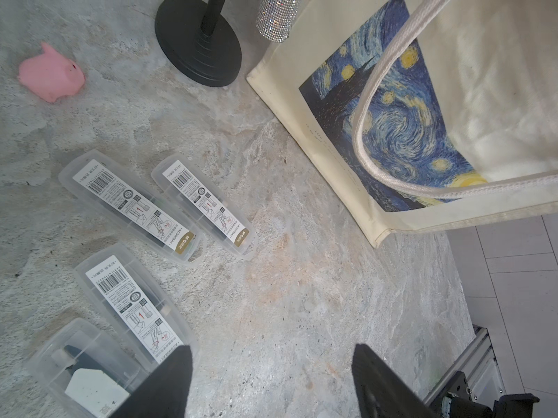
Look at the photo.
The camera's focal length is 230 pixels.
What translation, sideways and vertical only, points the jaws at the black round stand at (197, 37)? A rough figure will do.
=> Move the gripper 4 inches to the left and 6 inches up.
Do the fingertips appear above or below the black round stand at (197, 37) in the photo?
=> The fingertips appear below the black round stand at (197, 37) in the photo.
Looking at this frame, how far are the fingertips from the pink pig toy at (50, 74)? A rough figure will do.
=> 11 inches, roughly.
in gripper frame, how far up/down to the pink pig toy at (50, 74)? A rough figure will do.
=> The TCP, moving up or down in the gripper's frame to center on the pink pig toy at (50, 74), needs to go 4 inches up.
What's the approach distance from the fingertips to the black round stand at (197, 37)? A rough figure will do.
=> Around 12 inches to go.
